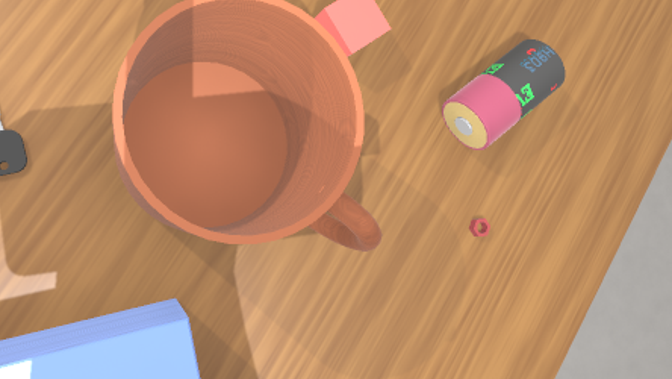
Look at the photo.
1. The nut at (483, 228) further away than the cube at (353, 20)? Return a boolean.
True
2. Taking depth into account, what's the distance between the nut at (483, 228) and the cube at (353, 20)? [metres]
0.138 m.
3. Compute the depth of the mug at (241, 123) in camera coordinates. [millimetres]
293 mm.
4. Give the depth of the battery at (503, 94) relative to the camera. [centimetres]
31.4 cm.
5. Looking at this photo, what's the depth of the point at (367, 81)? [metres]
0.323 m.
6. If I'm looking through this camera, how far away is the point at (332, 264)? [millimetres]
312 mm.
